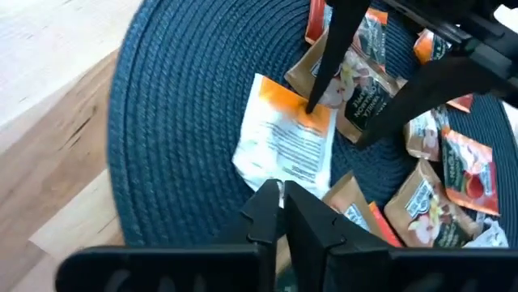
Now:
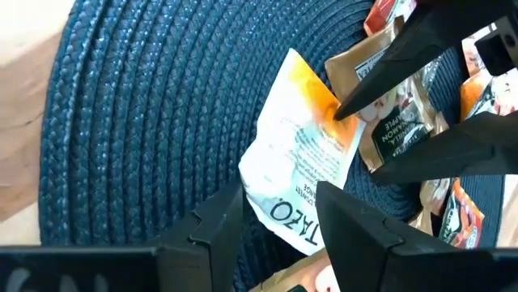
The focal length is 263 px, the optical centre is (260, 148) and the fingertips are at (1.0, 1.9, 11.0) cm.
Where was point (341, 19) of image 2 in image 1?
[286, 41]
